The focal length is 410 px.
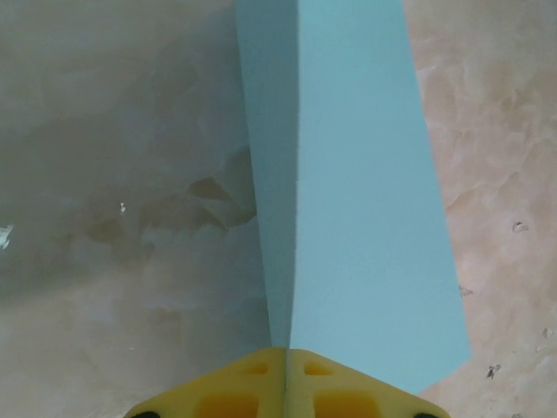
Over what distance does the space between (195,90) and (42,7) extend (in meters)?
0.050

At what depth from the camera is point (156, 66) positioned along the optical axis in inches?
5.46

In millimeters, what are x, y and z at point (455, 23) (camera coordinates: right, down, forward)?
(86, -90, 199)

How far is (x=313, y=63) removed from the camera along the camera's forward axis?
0.165 m

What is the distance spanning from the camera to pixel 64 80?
0.127 meters

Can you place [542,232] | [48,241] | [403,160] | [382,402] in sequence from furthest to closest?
[542,232], [403,160], [48,241], [382,402]

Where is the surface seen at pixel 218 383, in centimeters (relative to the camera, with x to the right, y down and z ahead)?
(-1.1, 3.1, 7.2)

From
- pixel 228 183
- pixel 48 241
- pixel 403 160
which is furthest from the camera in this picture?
pixel 403 160

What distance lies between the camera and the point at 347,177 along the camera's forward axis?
17.4cm

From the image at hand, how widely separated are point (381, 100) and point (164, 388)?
0.144 meters

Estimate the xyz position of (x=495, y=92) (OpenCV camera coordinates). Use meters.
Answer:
(0.113, -0.061, 0.214)

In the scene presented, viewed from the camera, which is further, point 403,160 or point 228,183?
point 403,160

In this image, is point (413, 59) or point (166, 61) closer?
point (166, 61)

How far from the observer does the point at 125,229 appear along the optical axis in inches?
5.35

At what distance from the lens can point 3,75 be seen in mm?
120

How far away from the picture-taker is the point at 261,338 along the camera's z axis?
0.522 ft

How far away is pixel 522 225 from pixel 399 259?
0.092m

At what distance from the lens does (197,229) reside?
0.147m

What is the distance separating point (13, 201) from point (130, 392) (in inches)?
2.84

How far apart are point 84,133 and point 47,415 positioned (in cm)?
8.9

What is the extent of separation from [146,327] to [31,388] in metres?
0.037

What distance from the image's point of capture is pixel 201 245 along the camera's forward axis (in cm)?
14.7

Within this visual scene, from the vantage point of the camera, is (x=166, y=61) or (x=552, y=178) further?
(x=552, y=178)
